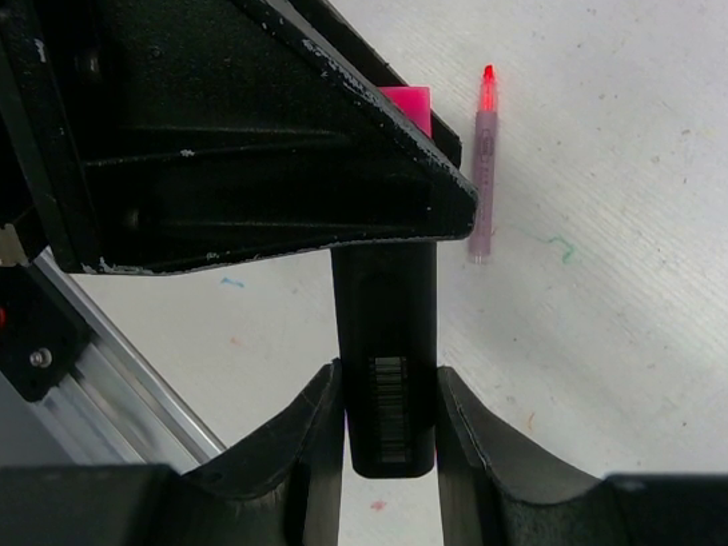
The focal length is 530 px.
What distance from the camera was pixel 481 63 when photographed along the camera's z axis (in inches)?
11.05

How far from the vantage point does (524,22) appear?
10.74 inches

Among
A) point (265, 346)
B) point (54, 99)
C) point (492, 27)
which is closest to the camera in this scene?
point (54, 99)

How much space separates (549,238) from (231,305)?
7.62 inches

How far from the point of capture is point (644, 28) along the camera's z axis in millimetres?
254

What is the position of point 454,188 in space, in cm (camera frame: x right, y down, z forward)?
(2.0, -1.8, 11.5)

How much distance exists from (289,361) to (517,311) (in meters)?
0.138

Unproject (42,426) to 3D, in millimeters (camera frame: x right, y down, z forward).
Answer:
(-226, 108, 378)

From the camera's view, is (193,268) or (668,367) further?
(668,367)

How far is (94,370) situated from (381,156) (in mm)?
328

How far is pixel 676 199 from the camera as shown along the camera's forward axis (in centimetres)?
25.1

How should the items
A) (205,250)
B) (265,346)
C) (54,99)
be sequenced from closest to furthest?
(54,99), (205,250), (265,346)

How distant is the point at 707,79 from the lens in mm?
246

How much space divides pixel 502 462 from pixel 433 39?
266mm

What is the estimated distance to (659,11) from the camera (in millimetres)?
252

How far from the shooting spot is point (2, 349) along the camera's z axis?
14.88 inches

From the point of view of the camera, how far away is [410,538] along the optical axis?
11.74 inches

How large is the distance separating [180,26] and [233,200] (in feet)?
0.111

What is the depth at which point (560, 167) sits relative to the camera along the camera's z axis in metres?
0.269

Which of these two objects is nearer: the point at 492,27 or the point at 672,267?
the point at 672,267

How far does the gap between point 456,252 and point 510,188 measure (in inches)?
1.77

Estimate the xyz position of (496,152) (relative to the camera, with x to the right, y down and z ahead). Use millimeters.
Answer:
(71, -65, 279)

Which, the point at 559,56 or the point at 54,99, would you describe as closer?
the point at 54,99
